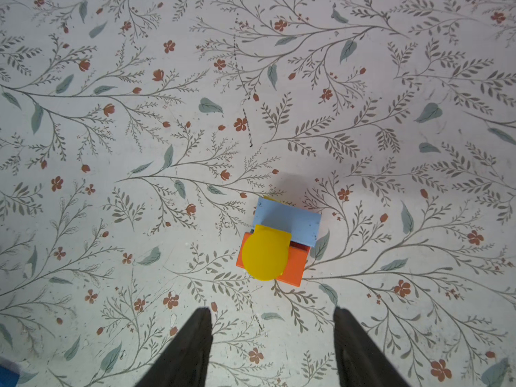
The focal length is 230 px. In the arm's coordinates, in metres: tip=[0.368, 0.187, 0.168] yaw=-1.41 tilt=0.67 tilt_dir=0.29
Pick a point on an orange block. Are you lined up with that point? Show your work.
Orange block: at (298, 251)
Spot straight below the gripper: (282, 278)
Error right in the image: about 0.015 m
Error up in the image: about 0.022 m
Image right, in the arm's axes = (cos(yaw), sin(yaw)) = (cos(-1.41), sin(-1.41)) = (0.160, -0.987)
Image up, in the arm's axes = (-sin(yaw), cos(yaw)) = (0.987, 0.160)
Move = error right * image right + error up * image up = 0.015 * (0.160, -0.987) + 0.022 * (0.987, 0.160) = (0.024, -0.011) m
Goal = tip + move = (0.368, 0.187) + (0.024, -0.011) = (0.392, 0.176) m
Distance to move = sqrt(0.024^2 + (-0.011)^2) = 0.026 m
Lined up (within 0.02 m)? 0.026 >= 0.02, so no
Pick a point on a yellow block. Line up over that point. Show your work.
Yellow block: at (266, 245)
Spot straight below the gripper: (282, 278)
Error right in the image: about -0.007 m
Error up in the image: about 0.027 m
Image right, in the arm's axes = (cos(yaw), sin(yaw)) = (cos(-1.41), sin(-1.41)) = (0.160, -0.987)
Image up, in the arm's axes = (-sin(yaw), cos(yaw)) = (0.987, 0.160)
Move = error right * image right + error up * image up = -0.007 * (0.160, -0.987) + 0.027 * (0.987, 0.160) = (0.026, 0.011) m
Goal = tip + move = (0.368, 0.187) + (0.026, 0.011) = (0.394, 0.198) m
Distance to move = sqrt(0.026^2 + 0.011^2) = 0.028 m
Lined up already (within 0.02 m)? 0.028 >= 0.02, so no
